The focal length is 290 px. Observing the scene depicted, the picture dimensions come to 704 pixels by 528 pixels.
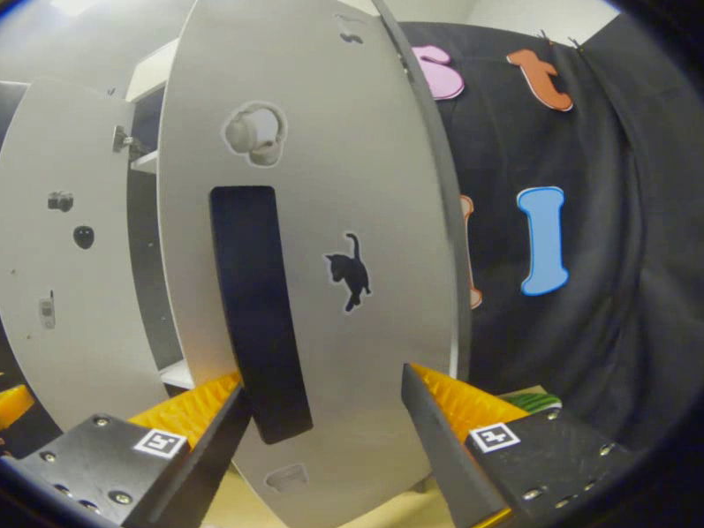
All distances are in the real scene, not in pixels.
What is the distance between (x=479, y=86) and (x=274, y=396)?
851 mm

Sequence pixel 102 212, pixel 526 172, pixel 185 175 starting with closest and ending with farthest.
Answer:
1. pixel 185 175
2. pixel 102 212
3. pixel 526 172

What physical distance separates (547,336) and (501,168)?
1.715 ft

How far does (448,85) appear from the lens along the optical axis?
1.896 ft

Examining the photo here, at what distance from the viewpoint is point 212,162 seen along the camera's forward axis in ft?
0.397

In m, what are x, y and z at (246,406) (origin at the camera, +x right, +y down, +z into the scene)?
(-0.050, 0.081, 0.116)

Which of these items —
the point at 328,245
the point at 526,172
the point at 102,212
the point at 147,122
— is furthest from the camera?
the point at 526,172

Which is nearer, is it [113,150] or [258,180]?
[258,180]

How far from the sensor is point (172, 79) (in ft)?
0.327

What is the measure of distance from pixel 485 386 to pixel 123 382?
847mm

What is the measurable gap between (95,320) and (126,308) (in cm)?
6.9

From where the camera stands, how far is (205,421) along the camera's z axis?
84 millimetres

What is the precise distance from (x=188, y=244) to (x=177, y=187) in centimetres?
3.2

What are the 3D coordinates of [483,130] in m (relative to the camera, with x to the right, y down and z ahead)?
(0.344, -0.377, 0.586)

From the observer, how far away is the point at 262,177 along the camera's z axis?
0.137 metres

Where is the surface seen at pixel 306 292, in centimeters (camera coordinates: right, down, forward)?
(-2.4, 1.8, 15.1)

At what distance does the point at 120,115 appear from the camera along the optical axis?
0.299 m

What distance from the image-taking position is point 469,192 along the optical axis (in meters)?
0.618

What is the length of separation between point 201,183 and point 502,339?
0.760 meters

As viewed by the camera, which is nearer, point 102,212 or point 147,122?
point 102,212

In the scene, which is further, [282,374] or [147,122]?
[147,122]

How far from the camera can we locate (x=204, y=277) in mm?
122

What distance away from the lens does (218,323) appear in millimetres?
126
